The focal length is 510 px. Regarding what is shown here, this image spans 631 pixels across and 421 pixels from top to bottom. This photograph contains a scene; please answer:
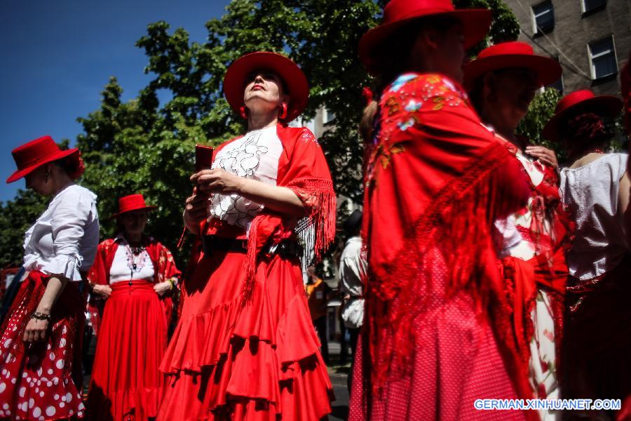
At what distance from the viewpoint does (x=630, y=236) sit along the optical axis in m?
1.45

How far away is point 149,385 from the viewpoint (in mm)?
5043

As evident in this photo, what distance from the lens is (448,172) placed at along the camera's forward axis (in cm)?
145

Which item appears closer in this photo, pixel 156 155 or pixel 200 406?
pixel 200 406

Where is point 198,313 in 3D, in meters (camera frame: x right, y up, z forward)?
(-0.61, -0.54, 2.63)

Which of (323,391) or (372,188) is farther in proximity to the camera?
(323,391)

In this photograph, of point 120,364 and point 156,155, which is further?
point 156,155

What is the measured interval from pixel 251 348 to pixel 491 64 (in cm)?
179

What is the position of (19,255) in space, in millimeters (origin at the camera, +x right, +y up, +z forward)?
(-19931, -2996, 34156)

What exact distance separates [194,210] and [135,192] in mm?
12484

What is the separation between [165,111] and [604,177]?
573 inches

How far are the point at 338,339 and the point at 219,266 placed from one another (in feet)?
69.1

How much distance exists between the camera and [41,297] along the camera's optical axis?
3.36 meters

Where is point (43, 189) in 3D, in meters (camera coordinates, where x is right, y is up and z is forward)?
(-1.96, 0.15, 3.65)

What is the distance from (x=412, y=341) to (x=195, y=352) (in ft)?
4.68

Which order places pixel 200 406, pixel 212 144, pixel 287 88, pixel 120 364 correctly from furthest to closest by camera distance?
pixel 212 144, pixel 120 364, pixel 287 88, pixel 200 406

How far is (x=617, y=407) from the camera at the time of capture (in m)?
2.08

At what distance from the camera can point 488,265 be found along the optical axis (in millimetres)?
1429

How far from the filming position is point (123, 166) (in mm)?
16078

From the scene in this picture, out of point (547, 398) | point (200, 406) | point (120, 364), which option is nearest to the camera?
point (547, 398)

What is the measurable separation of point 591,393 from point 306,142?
192 centimetres

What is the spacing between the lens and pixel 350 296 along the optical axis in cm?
509

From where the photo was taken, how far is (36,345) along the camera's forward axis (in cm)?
328
